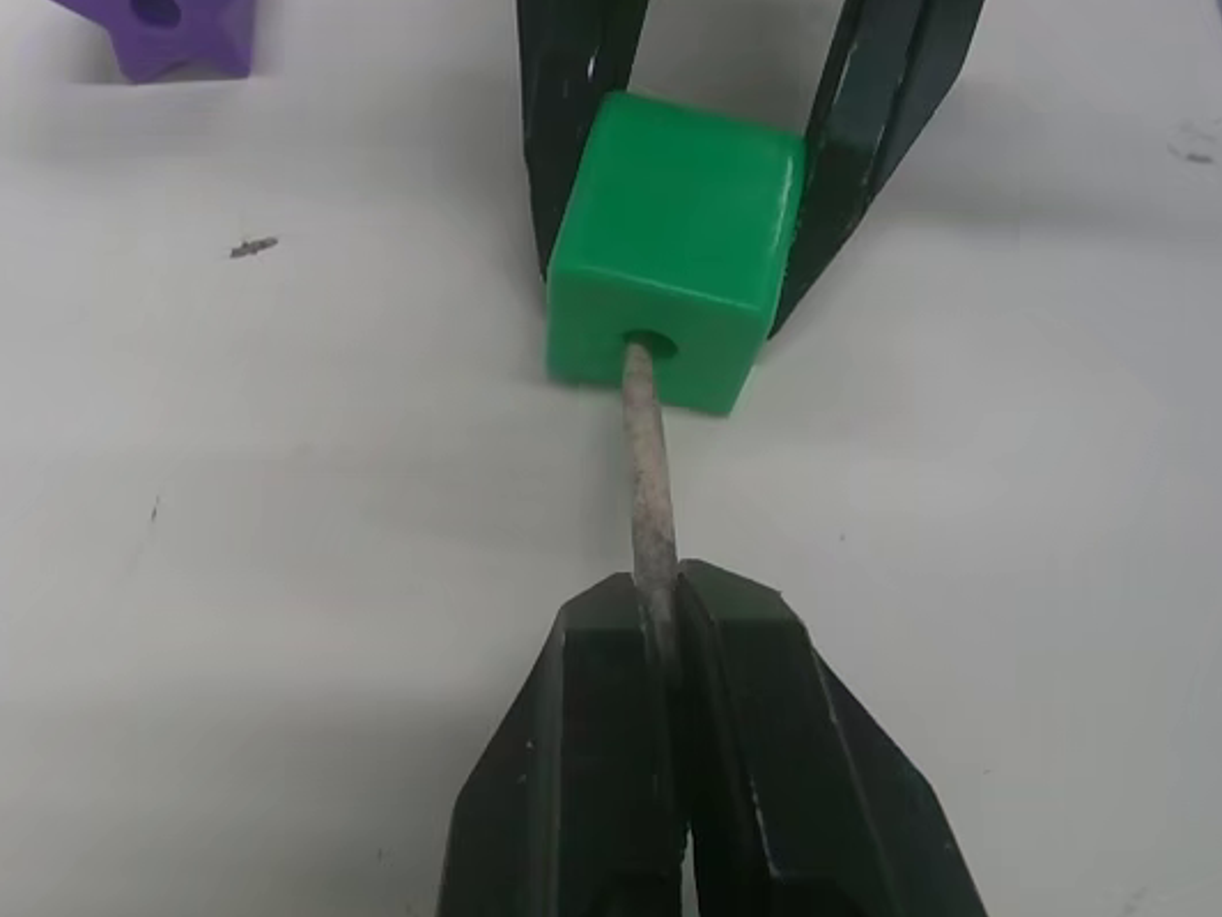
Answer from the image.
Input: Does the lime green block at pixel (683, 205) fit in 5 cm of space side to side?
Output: Yes
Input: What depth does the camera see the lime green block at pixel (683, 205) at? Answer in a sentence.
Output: Looking through the camera, the lime green block at pixel (683, 205) is about 11.0 cm away.
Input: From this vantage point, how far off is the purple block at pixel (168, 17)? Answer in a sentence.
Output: The purple block at pixel (168, 17) appears at a camera distance of 14.3 cm.
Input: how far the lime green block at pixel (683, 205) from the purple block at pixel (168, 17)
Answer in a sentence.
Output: distance from the lime green block at pixel (683, 205) to the purple block at pixel (168, 17) is roughly 9.5 cm
